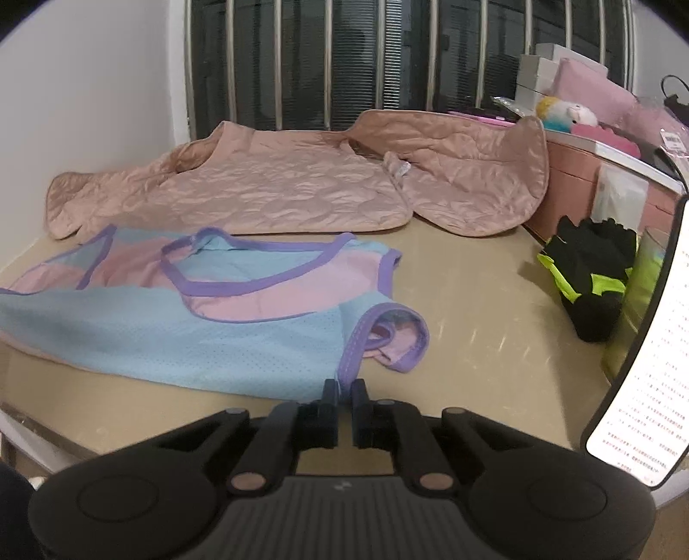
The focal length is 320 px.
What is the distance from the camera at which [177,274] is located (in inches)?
9.98

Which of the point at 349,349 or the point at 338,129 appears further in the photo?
the point at 338,129

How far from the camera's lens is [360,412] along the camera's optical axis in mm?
100

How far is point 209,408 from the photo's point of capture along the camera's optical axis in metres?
0.16

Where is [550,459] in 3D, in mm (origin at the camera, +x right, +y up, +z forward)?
(47, -33, 56)

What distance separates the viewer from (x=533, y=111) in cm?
50.9

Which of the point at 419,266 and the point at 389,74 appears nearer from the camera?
the point at 419,266

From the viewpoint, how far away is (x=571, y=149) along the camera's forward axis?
10.31 inches

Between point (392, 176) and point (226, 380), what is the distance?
447mm

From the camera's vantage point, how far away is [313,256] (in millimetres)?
282

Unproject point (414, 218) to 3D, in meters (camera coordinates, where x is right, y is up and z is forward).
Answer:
(0.087, 0.117, 0.381)

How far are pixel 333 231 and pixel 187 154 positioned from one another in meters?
0.55

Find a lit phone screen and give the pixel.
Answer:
(642,379)

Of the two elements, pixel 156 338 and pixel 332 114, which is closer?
pixel 156 338

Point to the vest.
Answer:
(194, 319)

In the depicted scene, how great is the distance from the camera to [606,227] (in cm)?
23.8

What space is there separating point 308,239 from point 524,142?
0.32 meters

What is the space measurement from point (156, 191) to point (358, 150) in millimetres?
464

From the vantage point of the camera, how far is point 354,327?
0.594 feet
